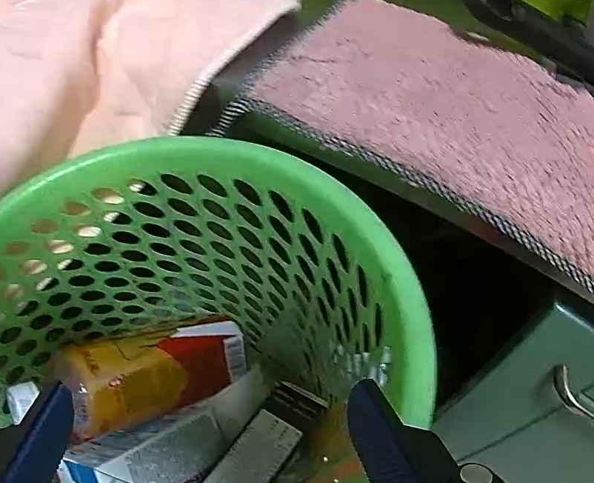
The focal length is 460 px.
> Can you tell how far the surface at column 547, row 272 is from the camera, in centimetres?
19.9cm.
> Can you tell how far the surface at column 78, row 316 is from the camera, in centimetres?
31.4cm.
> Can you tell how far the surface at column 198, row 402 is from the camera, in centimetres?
30.9cm.
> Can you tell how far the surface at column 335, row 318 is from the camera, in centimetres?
27.5cm.
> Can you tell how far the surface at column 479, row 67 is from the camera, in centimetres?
25.3cm.
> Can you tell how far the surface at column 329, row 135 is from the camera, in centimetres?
22.6cm.
